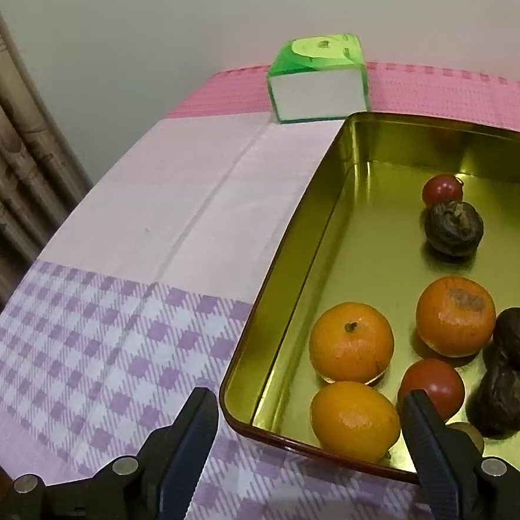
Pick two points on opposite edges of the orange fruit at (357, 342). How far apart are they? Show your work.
Actual size: about 4.0 cm
Edges: (309, 340), (393, 344)
Size in pixels = sqrt((393 - 309)^2 + (344 - 340)^2) = 84 px
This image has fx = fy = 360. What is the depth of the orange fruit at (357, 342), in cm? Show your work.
Distance from the camera = focal length * actual size / size in pixels = 360 * 4.0 / 84 = 17.1 cm
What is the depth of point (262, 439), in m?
0.13
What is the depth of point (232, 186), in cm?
29.8
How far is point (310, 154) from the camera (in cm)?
30.8
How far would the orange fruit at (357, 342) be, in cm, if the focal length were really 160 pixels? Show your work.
Distance from the camera = focal length * actual size / size in pixels = 160 * 4.0 / 84 = 7.6 cm
